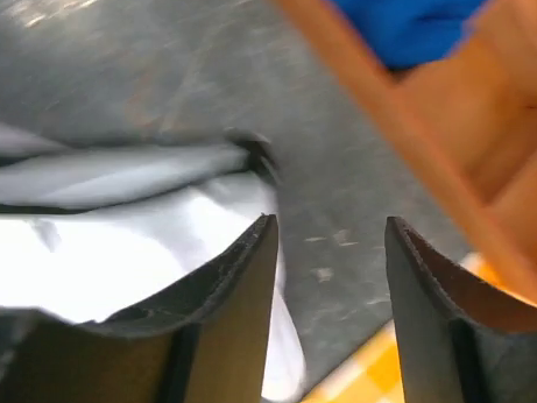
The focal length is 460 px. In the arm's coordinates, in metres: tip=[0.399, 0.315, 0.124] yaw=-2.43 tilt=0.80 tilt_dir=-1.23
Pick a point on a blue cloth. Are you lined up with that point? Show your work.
Blue cloth: pixel (410, 13)
Spot straight below the gripper: (261, 174)
Gap right in the picture ≈ 0.061 m
Gap up in the picture ≈ 0.080 m
Picture right, in the arm's axes = (cos(yaw), sin(yaw)) = (cos(-2.43), sin(-2.43)) = (-0.757, -0.653)
Picture up, in the arm's axes = (-sin(yaw), cos(yaw)) = (0.653, -0.757)
Move = gap right × picture right + gap up × picture up = 0.061 × (-0.757, -0.653) + 0.080 × (0.653, -0.757) = (0.006, -0.100) m
Target = tip + move = (0.399, 0.315) + (0.006, -0.100) = (0.405, 0.215) m
Length of the move = √(0.006² + (-0.100)²) = 0.100 m
Lined up (within 0.02 m)? 0.100 ≥ 0.02, so no
